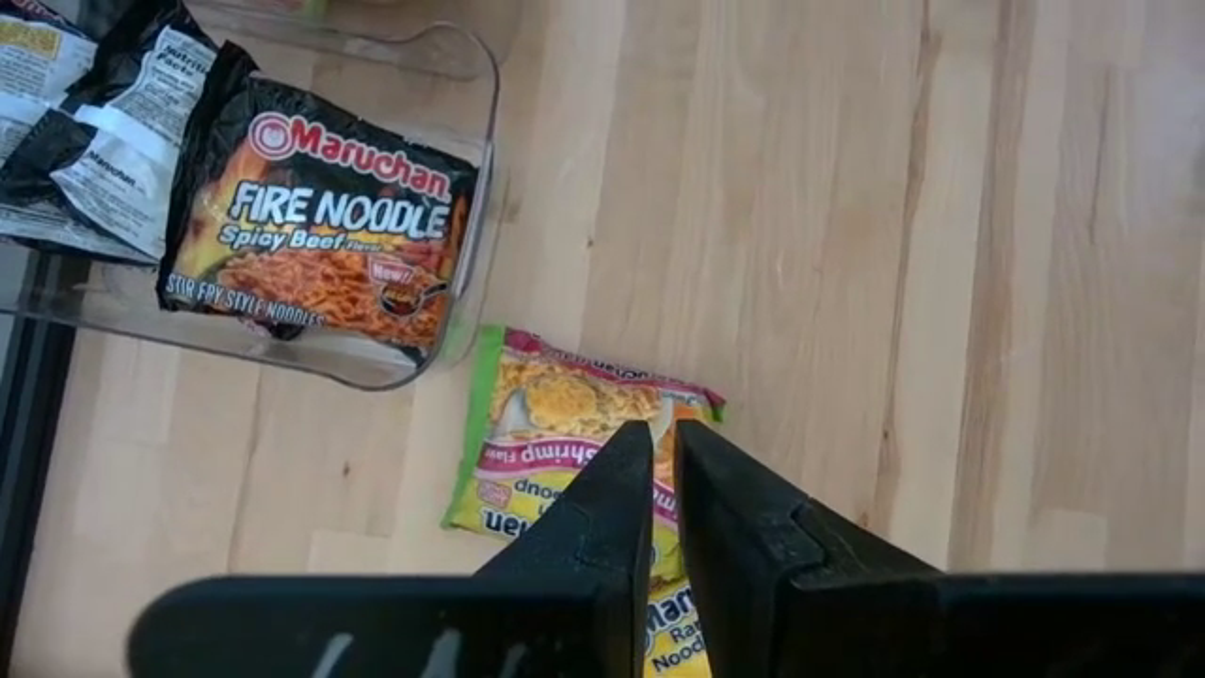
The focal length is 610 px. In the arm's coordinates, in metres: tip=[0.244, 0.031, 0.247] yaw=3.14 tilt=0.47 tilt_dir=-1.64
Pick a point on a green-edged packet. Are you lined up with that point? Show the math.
Green-edged packet: at (567, 432)
Going straight down, the gripper lands at: (612, 428)
Offset right in the image ≈ -0.026 m
Offset up in the image ≈ -0.001 m
Image right, in the arm's axes = (cos(yaw), sin(yaw)) = (cos(3.14), sin(3.14)) = (-1.000, 0.002)
Image up, in the arm's axes = (-sin(yaw), cos(yaw)) = (-0.002, -1.000)
Move = offset right · image right + offset up · image up = -0.026 · (-1.000, 0.002) + (-0.001) · (-0.002, -1.000) = (0.026, 0.001) m
New position = tip + move = (0.244, 0.031) + (0.026, 0.001) = (0.270, 0.032) m
Distance to move = √(0.026² + 0.001²) = 0.026 m
Lined up (within 0.02 m)? 0.026 ≥ 0.02, so no
